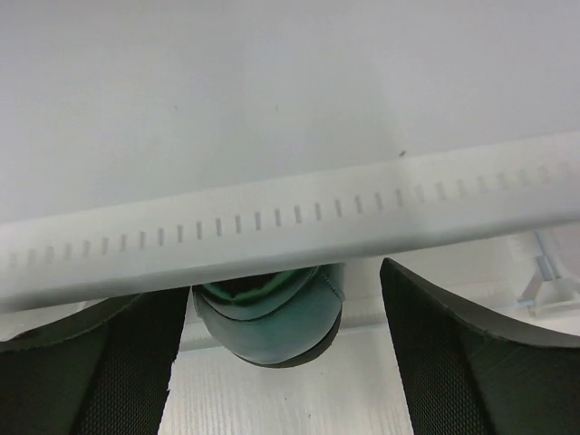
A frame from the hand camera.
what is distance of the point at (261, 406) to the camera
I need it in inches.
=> 8.2 inches from the camera.
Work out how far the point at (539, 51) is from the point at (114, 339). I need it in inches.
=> It comes to 4.6 inches.
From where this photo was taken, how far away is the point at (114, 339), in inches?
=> 3.3 inches from the camera.
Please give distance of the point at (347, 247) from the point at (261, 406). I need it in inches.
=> Approximately 7.0 inches.
